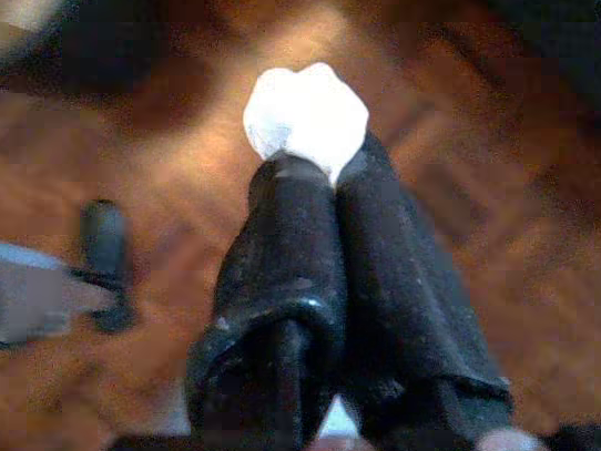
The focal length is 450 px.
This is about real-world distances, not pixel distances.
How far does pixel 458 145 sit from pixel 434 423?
1.960 feet

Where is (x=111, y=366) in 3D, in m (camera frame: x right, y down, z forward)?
(-0.292, 0.217, 0.699)

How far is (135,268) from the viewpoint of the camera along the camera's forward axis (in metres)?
0.672

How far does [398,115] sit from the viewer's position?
1.969 feet

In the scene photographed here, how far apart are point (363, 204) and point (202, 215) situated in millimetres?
600

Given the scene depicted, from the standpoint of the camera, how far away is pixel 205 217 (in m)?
0.646

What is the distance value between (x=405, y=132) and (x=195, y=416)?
57.9 cm

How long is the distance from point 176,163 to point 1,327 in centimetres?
35.9

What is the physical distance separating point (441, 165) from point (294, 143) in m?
0.575

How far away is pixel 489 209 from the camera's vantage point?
0.634 m

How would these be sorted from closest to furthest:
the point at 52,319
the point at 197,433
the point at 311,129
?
the point at 197,433 < the point at 311,129 < the point at 52,319

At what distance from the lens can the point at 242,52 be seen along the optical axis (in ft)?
2.038

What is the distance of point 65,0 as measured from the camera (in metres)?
0.349

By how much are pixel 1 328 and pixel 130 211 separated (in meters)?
0.359

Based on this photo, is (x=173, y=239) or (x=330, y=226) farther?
(x=173, y=239)

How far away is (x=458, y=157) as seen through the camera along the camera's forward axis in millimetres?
614

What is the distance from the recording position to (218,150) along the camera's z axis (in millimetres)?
636

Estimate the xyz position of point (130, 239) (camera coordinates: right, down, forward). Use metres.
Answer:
(-0.253, 0.022, 0.668)

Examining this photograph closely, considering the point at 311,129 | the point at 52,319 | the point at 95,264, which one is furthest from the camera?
the point at 95,264

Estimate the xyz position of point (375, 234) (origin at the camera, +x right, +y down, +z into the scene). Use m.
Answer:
(0.010, 0.001, 0.061)

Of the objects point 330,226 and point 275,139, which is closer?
point 330,226

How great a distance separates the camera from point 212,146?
0.637m

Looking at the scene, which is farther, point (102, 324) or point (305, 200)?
point (102, 324)
